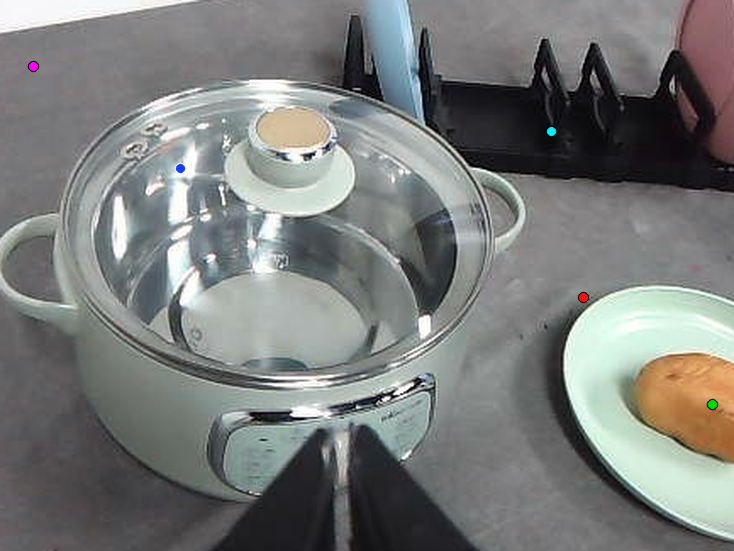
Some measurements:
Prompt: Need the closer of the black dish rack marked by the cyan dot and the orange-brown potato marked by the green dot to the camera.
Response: the orange-brown potato

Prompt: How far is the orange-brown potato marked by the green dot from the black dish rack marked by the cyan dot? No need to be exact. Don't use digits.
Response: thirty-one centimetres

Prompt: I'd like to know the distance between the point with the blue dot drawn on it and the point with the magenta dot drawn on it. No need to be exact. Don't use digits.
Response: thirty-four centimetres

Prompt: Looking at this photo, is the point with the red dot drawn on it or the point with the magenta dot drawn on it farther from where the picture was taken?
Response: the point with the magenta dot drawn on it

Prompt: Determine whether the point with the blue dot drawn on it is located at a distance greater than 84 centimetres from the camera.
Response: nope

